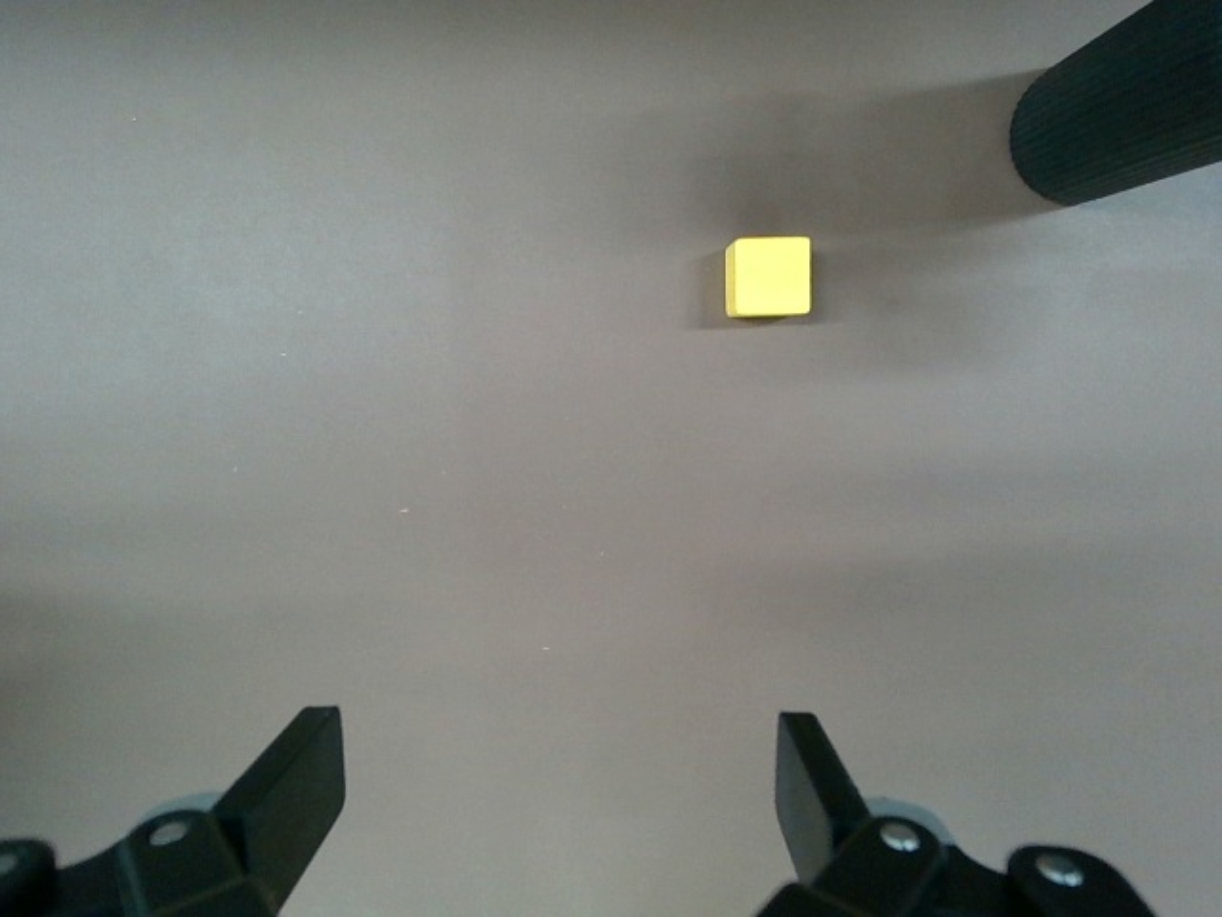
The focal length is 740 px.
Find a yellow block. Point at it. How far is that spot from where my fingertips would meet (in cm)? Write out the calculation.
Where the fingertips would meet: at (567, 730), depth ≈ 16.4 cm
Yellow block: at (766, 268), depth ≈ 48.2 cm
Ahead = object depth - fingertip depth = 48.2 - 16.4 = 31.8 cm
Right of the fingertips ≈ 10.9 cm
Down from the fingertips ≈ -18.6 cm
Total distance = √(ahead² + right² + down²) = √(31.8² + 10.9² + (-18.6)²) = 38.4 cm
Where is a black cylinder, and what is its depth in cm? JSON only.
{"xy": [1127, 115], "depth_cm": 39.7}
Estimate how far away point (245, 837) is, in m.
0.113
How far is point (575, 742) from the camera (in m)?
0.589
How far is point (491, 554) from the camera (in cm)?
56.6
